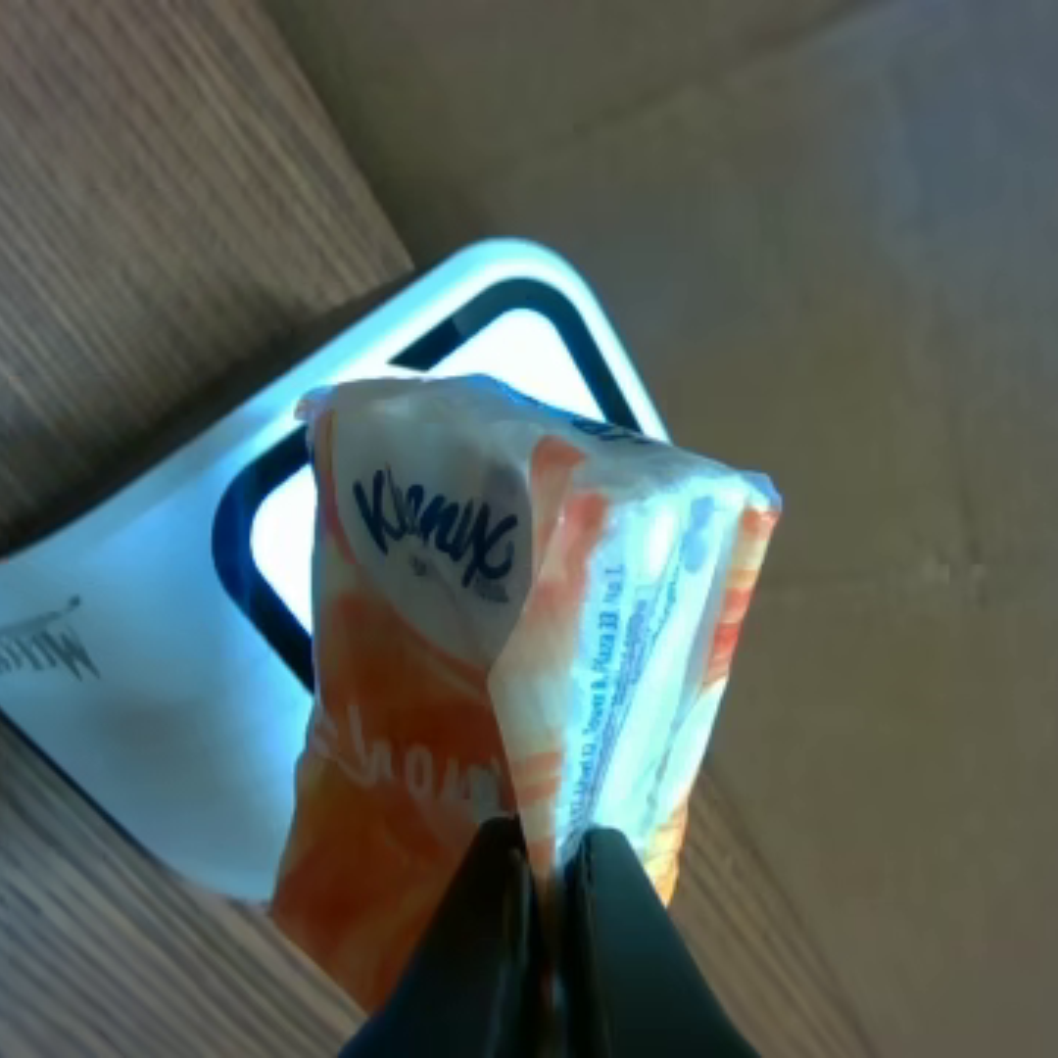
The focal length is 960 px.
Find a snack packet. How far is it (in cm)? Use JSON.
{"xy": [536, 556], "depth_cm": 8.7}
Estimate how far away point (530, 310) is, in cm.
17.9
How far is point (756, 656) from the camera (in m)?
0.329
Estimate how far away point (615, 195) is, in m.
0.249
